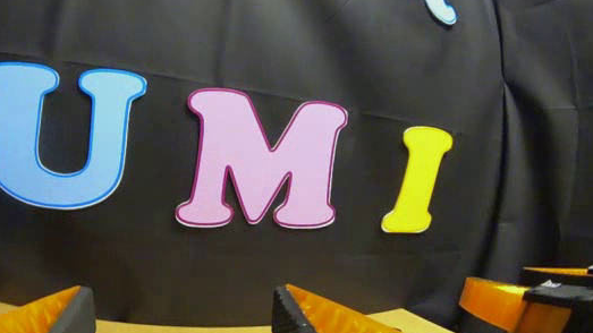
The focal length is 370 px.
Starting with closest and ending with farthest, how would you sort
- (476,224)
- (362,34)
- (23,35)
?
(23,35) → (362,34) → (476,224)

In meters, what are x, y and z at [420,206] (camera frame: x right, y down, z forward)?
(0.343, 0.127, 0.952)

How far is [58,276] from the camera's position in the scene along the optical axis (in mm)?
640

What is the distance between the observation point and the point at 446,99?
3.105 ft

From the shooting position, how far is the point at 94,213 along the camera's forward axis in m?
0.65

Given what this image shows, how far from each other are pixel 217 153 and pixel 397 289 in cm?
68.2

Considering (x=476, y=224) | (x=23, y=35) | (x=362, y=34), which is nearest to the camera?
(x=23, y=35)

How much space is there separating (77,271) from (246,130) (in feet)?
1.68

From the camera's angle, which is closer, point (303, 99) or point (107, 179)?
point (107, 179)

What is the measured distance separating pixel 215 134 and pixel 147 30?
28.9 centimetres

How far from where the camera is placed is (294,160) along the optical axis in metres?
0.79

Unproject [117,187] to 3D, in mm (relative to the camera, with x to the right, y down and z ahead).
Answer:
(-354, 54, 660)

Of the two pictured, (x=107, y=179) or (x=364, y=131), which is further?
(x=364, y=131)

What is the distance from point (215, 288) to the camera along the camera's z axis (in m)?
0.77

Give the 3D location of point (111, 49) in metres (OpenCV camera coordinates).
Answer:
(-0.363, -0.271, 0.625)

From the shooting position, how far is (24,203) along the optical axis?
1.914 ft

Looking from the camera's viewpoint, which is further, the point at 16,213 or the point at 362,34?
the point at 362,34

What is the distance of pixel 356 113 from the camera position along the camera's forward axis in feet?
2.77

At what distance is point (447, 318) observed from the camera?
1.06 meters

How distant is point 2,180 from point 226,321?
0.63 meters

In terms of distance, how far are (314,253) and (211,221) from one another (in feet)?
0.89

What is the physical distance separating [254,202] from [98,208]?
329mm

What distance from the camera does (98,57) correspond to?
2.018ft
